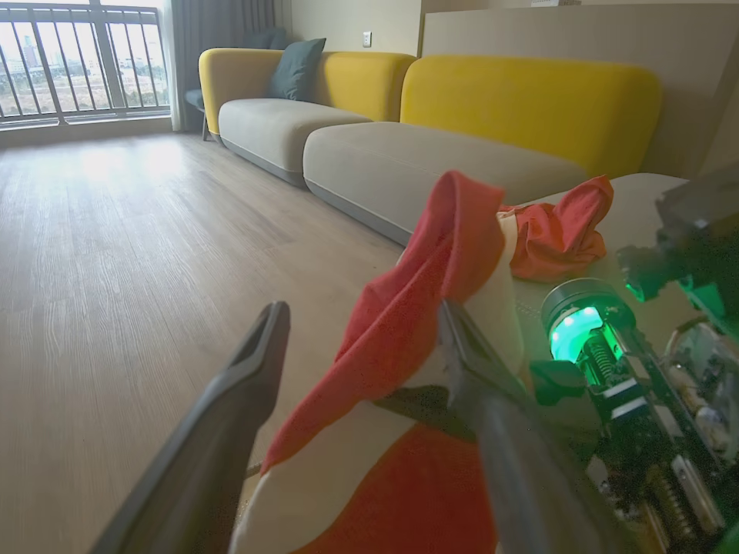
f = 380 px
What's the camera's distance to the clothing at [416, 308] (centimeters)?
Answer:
~13.1 cm.
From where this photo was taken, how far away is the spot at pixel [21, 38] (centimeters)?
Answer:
~260.3 cm.
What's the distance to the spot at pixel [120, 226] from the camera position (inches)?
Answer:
~61.0 in.
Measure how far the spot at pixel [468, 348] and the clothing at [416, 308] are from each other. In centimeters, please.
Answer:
~4.4 cm.
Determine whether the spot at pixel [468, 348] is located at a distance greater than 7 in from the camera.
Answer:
No.
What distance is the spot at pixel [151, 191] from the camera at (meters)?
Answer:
~1.924 m.
